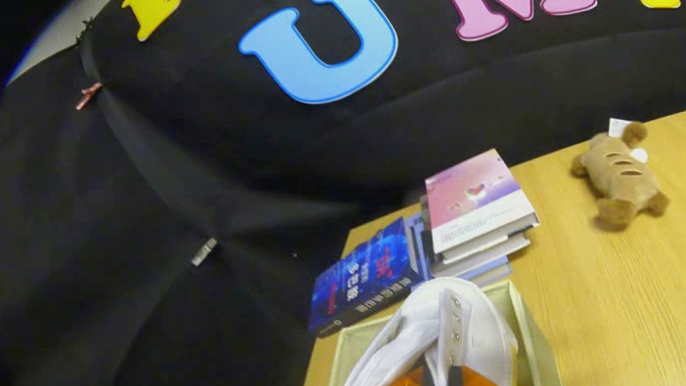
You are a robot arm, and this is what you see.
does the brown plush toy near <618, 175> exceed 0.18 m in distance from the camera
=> Yes.
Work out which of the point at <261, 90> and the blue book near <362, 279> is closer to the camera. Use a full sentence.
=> Of the blue book near <362, 279> and the point at <261, 90>, the one nearer the lens is the blue book near <362, 279>.
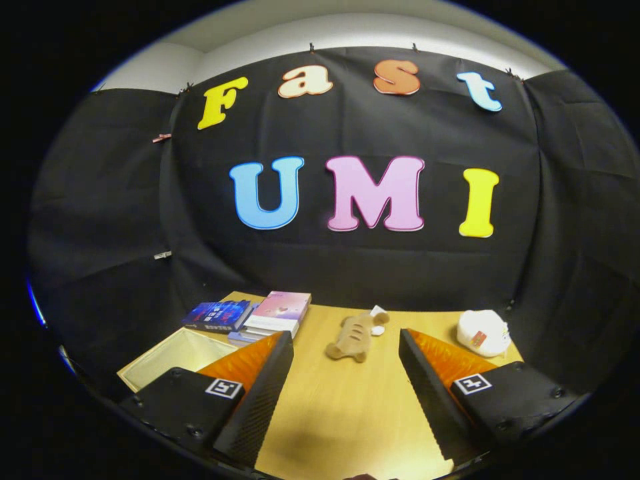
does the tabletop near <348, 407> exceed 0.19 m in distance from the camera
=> Yes.
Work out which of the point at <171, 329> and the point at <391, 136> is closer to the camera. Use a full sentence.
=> Of the point at <391, 136> and the point at <171, 329>, the one nearer the lens is the point at <391, 136>.
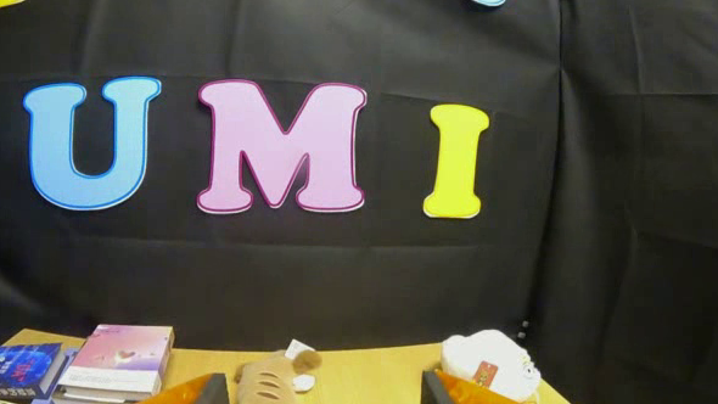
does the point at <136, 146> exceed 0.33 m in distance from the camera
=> Yes.
